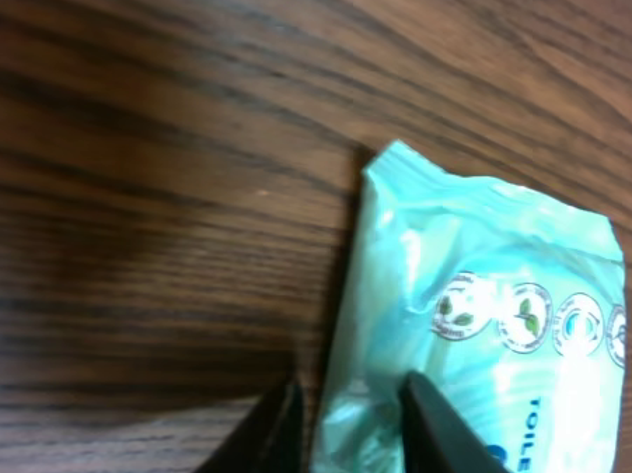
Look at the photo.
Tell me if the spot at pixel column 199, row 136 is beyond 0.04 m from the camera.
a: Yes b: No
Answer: a
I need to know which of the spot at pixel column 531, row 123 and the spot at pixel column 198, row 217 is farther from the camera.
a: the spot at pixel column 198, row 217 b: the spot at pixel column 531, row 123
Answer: b
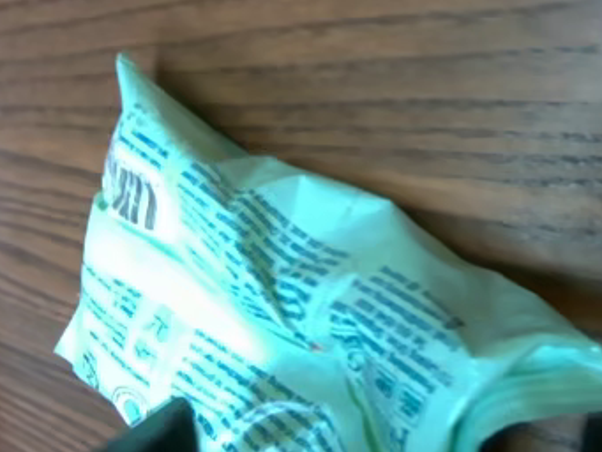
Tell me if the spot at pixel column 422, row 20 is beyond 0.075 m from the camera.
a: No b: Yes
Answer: b
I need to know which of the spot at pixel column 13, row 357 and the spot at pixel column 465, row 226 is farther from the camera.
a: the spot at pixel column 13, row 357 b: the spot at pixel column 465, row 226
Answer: a
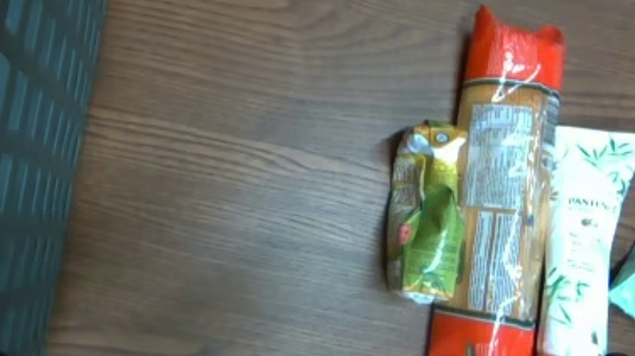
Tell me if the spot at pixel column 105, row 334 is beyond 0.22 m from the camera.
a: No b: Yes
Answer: b
